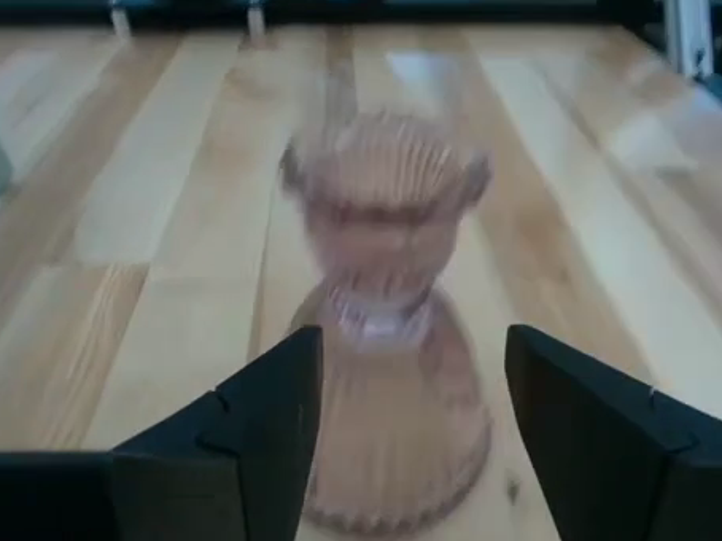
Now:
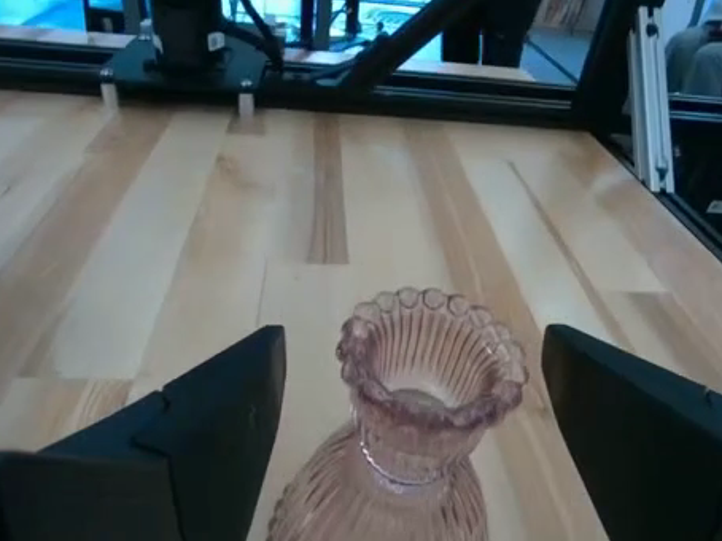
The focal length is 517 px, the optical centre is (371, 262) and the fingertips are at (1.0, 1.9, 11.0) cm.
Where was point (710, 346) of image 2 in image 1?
out of view
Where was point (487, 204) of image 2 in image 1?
[509, 100]
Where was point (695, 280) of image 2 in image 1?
out of view
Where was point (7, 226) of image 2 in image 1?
[29, 142]
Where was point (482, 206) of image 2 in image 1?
[503, 102]
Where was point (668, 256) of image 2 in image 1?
[702, 136]
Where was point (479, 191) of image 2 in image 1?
[500, 89]
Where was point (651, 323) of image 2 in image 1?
[681, 196]
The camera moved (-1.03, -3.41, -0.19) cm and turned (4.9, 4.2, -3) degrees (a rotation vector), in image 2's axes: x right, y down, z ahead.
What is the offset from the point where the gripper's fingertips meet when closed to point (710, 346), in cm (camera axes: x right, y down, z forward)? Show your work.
Match in image 1: out of view, so can't triangulate
Depth ≈ 25.3 cm
Right of the camera ≈ 16.8 cm
Down from the camera ≈ 4.1 cm
Offset = (right, down, depth) − fingertips = (16.8, 4.1, 25.3) − (1.0, 1.9, 11.0) = (15.8, 2.2, 14.3) cm
Between the fingers? no
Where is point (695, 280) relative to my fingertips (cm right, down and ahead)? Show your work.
Match in image 1: out of view, so can't triangulate
Depth ≈ 29.6 cm
Right of the camera ≈ 18.8 cm
Down from the camera ≈ 1.1 cm
Offset = (right, down, depth) − fingertips = (18.8, 1.1, 29.6) − (1.0, 1.9, 11.0) = (17.8, -0.8, 18.6) cm
Between the fingers? no
